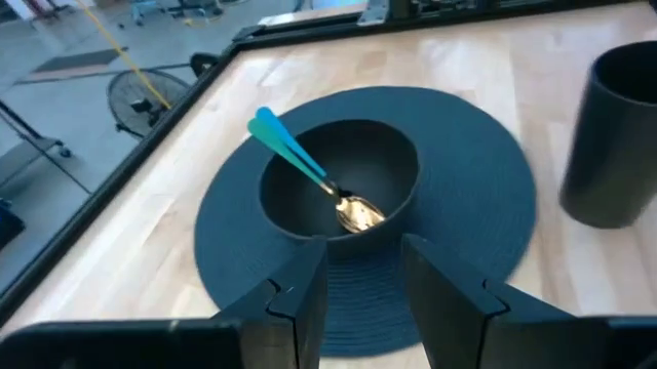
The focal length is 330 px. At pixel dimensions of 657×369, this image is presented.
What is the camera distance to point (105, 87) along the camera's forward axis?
327.3cm

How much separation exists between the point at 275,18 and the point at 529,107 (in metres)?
0.63

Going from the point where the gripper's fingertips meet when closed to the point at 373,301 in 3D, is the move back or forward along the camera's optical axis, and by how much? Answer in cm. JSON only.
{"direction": "forward", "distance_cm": 17.1}

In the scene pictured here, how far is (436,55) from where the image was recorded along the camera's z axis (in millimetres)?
529

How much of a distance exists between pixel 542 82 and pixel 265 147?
14.80 inches

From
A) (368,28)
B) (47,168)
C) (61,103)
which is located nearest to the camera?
(368,28)

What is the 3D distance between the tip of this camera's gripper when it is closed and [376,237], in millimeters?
150

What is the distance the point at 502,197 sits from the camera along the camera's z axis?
0.32 m

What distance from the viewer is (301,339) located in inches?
2.52

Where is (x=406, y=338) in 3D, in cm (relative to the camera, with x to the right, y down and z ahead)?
(5.7, 11.6, 25.4)

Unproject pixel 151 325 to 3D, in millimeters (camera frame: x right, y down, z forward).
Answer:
(-19, 15, 35)

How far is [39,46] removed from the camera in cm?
497.4

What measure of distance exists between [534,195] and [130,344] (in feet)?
1.14

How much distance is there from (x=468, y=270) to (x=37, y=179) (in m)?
3.15

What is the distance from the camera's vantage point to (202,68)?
0.70 meters

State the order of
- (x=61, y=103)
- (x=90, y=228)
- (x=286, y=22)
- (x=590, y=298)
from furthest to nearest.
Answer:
(x=61, y=103), (x=286, y=22), (x=90, y=228), (x=590, y=298)

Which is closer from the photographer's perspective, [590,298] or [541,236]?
[590,298]

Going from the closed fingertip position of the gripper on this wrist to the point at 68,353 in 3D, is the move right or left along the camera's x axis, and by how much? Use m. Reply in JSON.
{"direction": "left", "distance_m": 0.039}

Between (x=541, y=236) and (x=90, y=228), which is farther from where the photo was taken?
(x=90, y=228)

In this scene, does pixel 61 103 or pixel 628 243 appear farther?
pixel 61 103

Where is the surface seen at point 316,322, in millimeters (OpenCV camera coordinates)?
(-4, 32, 80)

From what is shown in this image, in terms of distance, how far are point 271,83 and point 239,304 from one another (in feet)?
1.92

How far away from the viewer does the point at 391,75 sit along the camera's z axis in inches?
20.54

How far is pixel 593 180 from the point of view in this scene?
0.818 ft

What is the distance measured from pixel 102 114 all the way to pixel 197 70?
276.8 cm

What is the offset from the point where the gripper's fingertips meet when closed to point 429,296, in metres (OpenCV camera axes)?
(0.014, 0.008, -0.028)

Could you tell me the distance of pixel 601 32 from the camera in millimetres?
466
